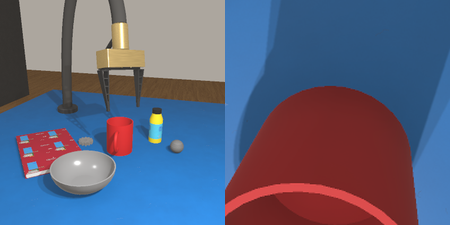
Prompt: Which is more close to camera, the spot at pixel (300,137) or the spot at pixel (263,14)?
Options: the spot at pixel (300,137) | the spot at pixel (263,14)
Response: the spot at pixel (300,137)

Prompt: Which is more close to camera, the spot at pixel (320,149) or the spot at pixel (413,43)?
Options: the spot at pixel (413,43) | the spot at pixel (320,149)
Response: the spot at pixel (320,149)

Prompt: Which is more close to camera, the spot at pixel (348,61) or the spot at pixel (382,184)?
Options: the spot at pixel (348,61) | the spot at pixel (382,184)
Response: the spot at pixel (382,184)

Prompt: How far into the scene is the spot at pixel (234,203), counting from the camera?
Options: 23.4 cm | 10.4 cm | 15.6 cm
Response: 15.6 cm

